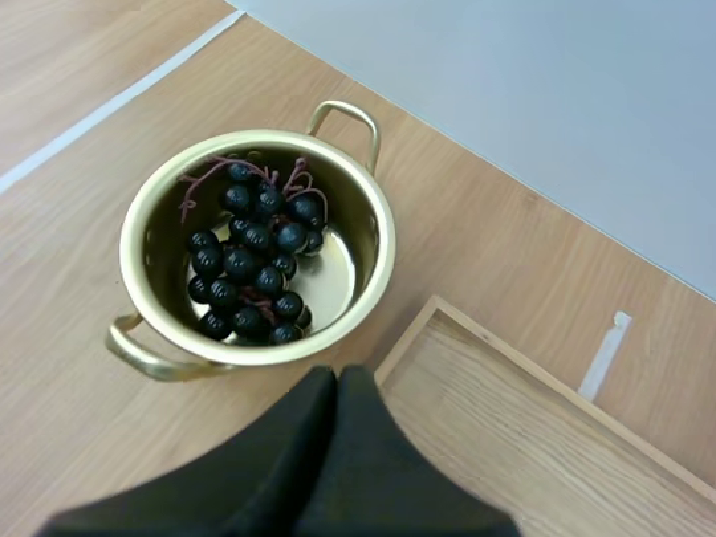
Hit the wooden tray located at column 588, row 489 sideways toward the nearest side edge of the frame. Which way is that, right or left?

right

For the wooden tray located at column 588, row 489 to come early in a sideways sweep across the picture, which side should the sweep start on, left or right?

right

